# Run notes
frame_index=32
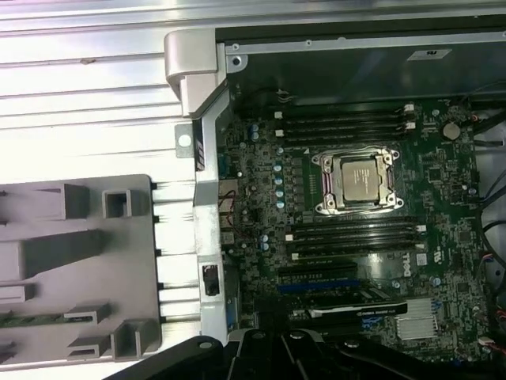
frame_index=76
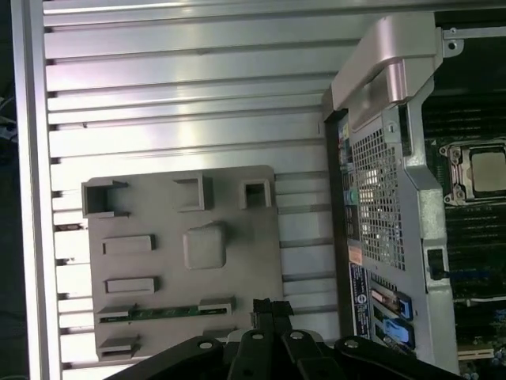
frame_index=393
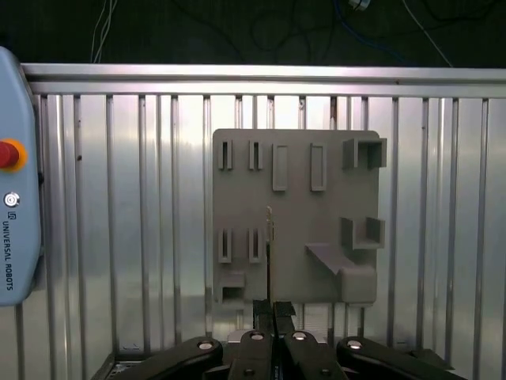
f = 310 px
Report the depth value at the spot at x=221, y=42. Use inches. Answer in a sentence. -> The depth at the spot at x=221, y=42 is 46.9 inches.
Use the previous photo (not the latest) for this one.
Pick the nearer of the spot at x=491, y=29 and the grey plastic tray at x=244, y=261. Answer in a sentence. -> Depth-wise, of the spot at x=491, y=29 and the grey plastic tray at x=244, y=261, the nearer is the spot at x=491, y=29.
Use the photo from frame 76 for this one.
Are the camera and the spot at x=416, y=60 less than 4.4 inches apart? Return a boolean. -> False
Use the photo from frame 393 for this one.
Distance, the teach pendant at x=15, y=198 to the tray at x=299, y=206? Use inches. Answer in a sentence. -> The actual distance between the teach pendant at x=15, y=198 and the tray at x=299, y=206 is close to 13.0 inches.
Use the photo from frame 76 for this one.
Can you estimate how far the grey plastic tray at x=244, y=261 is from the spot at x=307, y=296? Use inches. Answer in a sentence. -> The 3D distance between the spot at x=307, y=296 and the grey plastic tray at x=244, y=261 comes to 3.4 inches.
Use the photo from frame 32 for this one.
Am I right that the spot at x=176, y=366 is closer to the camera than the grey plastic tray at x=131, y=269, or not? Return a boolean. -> True
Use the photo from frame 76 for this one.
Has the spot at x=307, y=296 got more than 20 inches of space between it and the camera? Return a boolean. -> False
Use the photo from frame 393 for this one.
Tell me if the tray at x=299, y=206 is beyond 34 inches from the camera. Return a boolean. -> False
